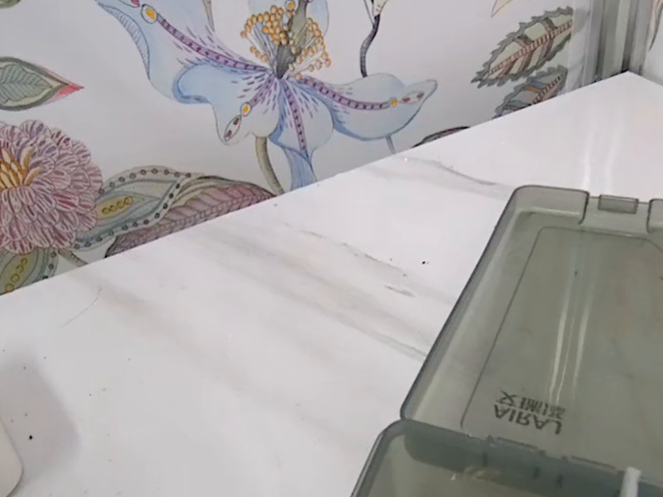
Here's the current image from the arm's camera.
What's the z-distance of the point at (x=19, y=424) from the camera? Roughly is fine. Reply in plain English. Approximately 309 millimeters.
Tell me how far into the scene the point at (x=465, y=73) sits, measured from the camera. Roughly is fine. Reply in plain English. Looks like 528 millimeters.
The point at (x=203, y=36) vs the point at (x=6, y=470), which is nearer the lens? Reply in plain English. Pretty sure it's the point at (x=6, y=470).
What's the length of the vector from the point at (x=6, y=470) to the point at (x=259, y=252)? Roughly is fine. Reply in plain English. 170 millimeters
